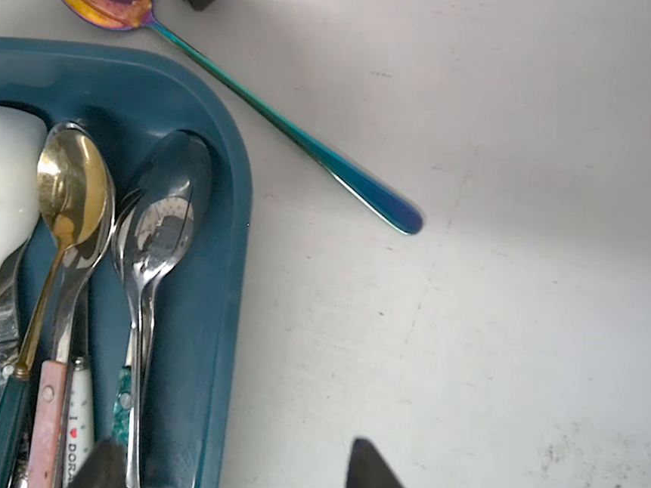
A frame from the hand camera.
(1) Between the spot at (75,436) and the spot at (314,424), how far is it (centimetres)?
Solution: Around 10.4 centimetres
(2) camera to the spot at (458,396) distance pls
Answer in centimetres.
Solution: Around 22.9 centimetres
(3) i need the depth for the spot at (314,424)
Answer in centimetres.
Solution: Around 22.7 centimetres
(4) Quick one: depth of the spot at (7,254) (centimetres)?
Solution: Around 21.2 centimetres
